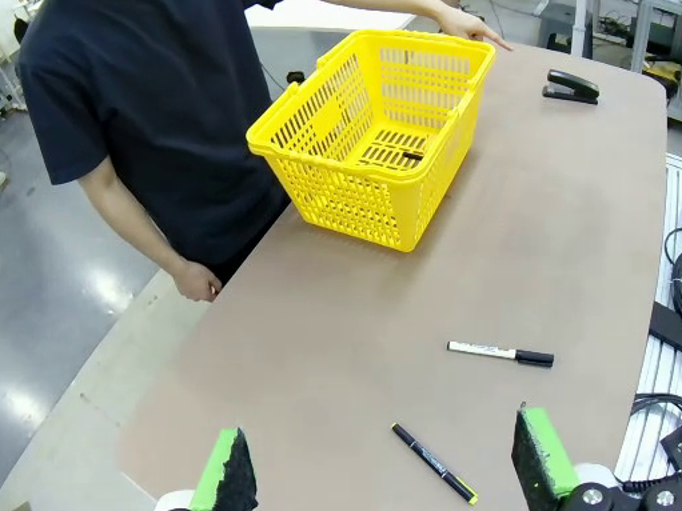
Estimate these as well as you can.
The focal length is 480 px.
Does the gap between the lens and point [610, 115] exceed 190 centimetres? No
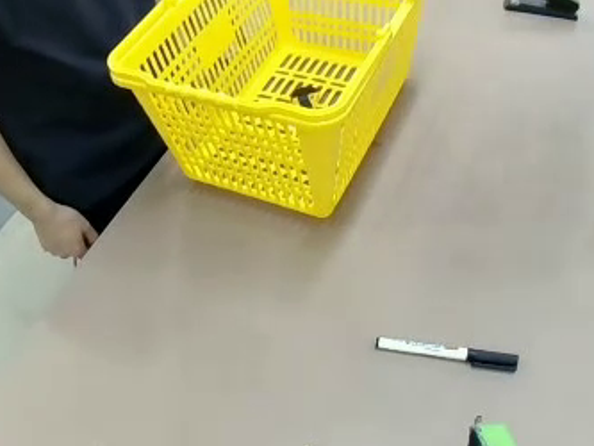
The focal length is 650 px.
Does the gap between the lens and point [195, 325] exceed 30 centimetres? Yes
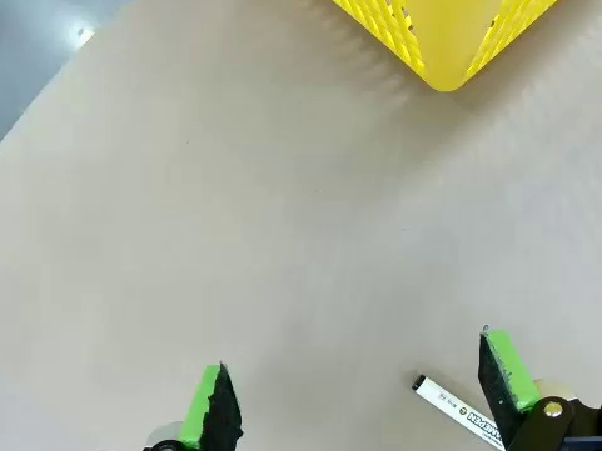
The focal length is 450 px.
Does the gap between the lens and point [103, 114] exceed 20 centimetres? Yes
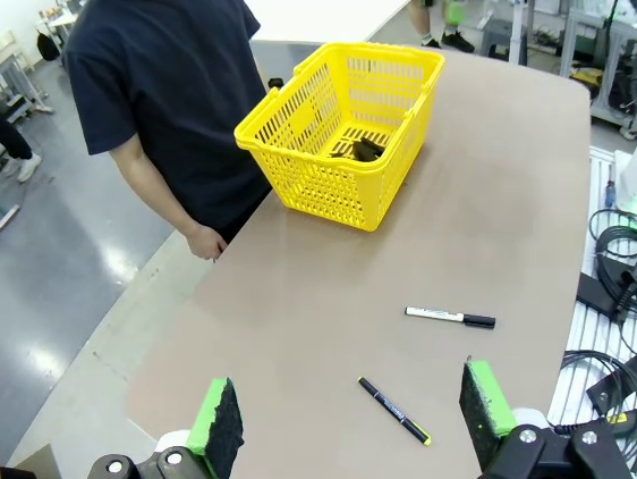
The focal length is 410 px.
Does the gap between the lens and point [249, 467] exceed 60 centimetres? No
